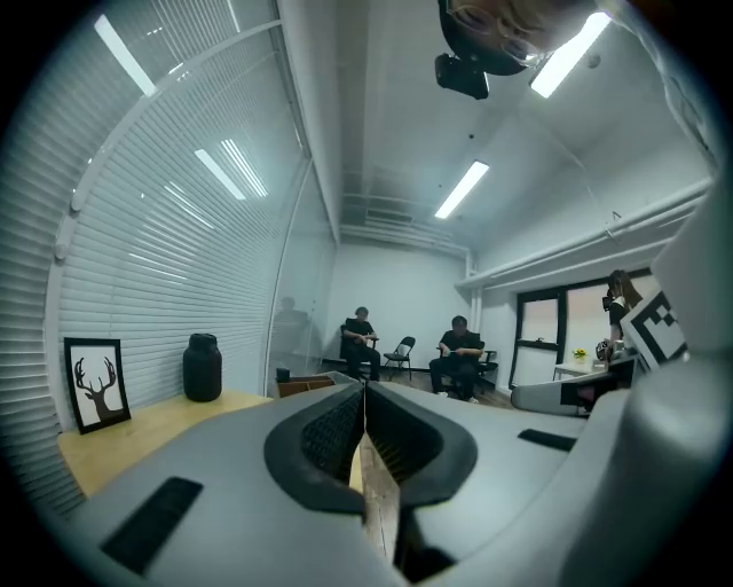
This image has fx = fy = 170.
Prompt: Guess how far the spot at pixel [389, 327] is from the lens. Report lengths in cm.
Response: Roughly 342.0 centimetres

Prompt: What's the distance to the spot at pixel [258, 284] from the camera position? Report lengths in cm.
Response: Roughly 93.7 centimetres

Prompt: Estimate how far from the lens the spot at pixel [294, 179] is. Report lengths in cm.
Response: Roughly 114.3 centimetres

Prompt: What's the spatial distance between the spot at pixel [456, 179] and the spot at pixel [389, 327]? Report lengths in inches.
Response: Roughly 115.3 inches

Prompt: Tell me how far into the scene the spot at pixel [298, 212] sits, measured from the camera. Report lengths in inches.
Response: Roughly 52.3 inches

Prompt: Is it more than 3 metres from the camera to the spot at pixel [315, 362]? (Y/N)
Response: N

